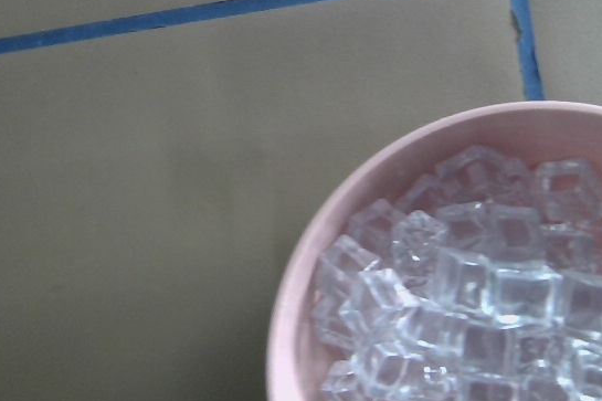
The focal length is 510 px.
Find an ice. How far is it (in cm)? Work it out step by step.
Location: (568, 192)
Opposite edges: (565, 160), (569, 220)
Span in the image = √((569 - 565)² + (220 - 160)²) = 60 px
True span ≈ 2.8 cm
Distance = focal length · true span / span in the image = 510 · 2.8 / 60 = 23.8 cm
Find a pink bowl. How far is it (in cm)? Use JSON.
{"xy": [534, 132], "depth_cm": 21.9}
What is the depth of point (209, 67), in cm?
31.2
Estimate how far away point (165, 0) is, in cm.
31.9
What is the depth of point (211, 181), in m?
0.306
